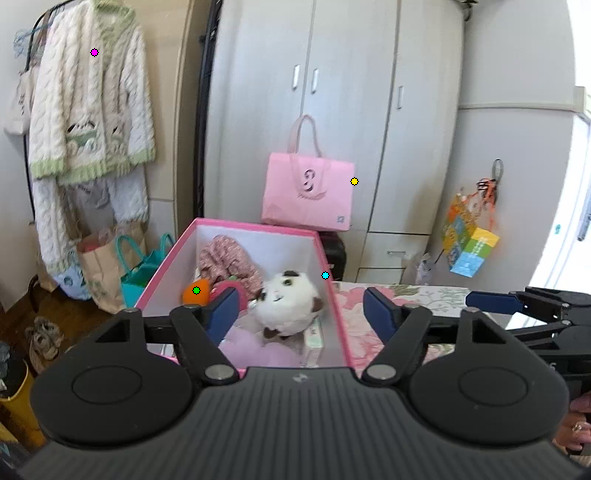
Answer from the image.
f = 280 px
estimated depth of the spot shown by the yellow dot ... 1.09 m.
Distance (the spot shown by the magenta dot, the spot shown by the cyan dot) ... 0.94 m.
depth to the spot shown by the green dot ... 0.36 m.
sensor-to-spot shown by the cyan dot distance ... 0.35 m.
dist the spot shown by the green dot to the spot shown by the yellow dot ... 0.86 m.
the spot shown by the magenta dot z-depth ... 0.55 m.
